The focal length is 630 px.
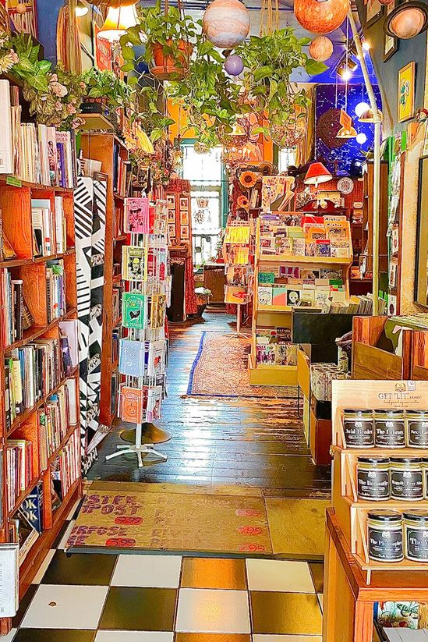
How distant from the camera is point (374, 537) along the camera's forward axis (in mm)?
1624

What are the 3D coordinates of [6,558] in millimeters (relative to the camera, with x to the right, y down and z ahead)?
(-867, 992, 2703)

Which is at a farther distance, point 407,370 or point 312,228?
point 312,228

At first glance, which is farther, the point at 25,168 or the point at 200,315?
the point at 200,315

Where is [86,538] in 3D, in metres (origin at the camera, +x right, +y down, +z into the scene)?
(-0.73, 1.25, 3.70)

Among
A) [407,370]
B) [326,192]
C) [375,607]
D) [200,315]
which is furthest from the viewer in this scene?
[200,315]

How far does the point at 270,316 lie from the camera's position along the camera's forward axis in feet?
24.8

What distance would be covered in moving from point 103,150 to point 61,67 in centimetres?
134

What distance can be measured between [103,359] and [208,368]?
2715mm

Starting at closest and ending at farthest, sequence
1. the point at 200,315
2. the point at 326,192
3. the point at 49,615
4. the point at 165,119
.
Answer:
the point at 49,615 < the point at 165,119 < the point at 326,192 < the point at 200,315

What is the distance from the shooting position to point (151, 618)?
298cm

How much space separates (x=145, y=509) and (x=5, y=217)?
205 cm

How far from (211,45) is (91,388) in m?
2.71

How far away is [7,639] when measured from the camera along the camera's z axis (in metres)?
2.84

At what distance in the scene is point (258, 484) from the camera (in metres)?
4.51

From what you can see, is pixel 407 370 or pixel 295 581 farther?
pixel 295 581

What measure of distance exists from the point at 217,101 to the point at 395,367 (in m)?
1.99

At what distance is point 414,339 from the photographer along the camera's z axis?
245 cm

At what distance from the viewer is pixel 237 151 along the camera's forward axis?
28.5ft

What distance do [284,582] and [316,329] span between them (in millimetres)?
2237

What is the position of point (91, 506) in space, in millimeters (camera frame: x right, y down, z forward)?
(-785, 1188, 4125)

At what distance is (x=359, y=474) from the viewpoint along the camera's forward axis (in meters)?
1.70

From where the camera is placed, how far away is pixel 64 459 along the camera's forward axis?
3.88 meters
